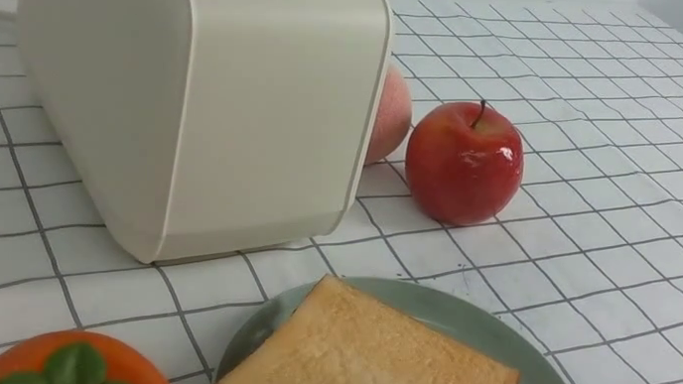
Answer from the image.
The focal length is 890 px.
| the spot at (240, 35) depth | 16.1 inches. |
| the spot at (56, 181) depth | 20.9 inches. |
| the spot at (610, 34) depth | 39.7 inches. |
| the spot at (581, 127) depth | 30.6 inches. |
| the spot at (157, 50) depth | 16.6 inches. |
| the spot at (227, 263) depth | 19.9 inches. |
| depth of the spot at (204, 41) | 15.8 inches. |
